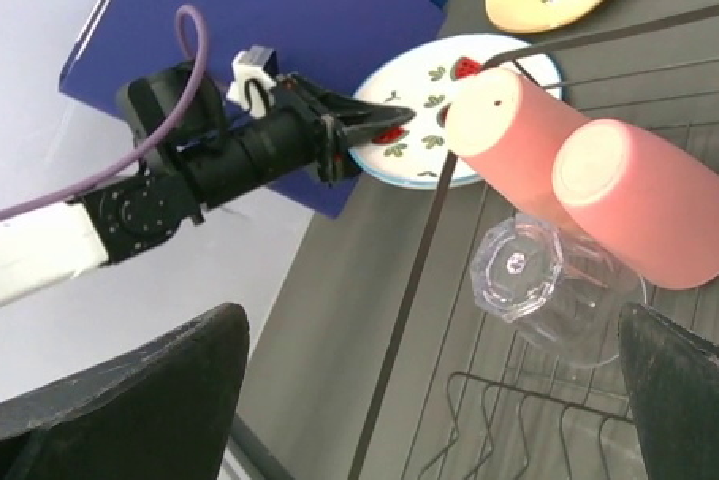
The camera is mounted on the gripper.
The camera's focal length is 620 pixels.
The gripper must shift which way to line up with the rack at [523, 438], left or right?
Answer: The lateral correction needed for the rack at [523, 438] is to the right.
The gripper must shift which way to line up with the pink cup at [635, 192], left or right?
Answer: The lateral correction needed for the pink cup at [635, 192] is to the right.
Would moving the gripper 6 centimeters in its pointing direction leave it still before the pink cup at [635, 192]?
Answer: Yep
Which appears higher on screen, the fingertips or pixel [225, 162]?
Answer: Pixel [225, 162] is higher in the photo.
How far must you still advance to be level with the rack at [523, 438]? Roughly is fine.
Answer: Only counting the approach direction, the rack at [523, 438] is forward of the fingertip plane by 0.09 meters.
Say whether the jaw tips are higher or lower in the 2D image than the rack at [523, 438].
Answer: In the 2D image, the jaw tips appear higher than the rack at [523, 438].
